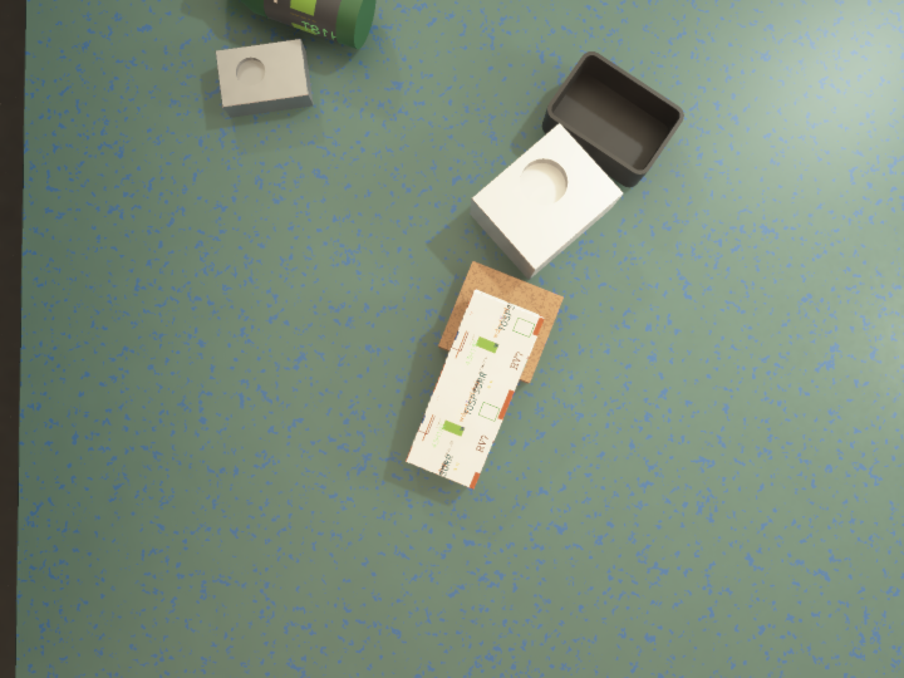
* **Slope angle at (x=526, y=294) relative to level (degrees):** 0
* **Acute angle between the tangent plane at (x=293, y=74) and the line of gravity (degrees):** 90
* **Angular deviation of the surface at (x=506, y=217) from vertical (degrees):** 90
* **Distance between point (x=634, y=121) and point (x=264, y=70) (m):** 0.292
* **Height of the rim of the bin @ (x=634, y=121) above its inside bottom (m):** 0.030
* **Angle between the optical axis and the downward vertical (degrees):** 5
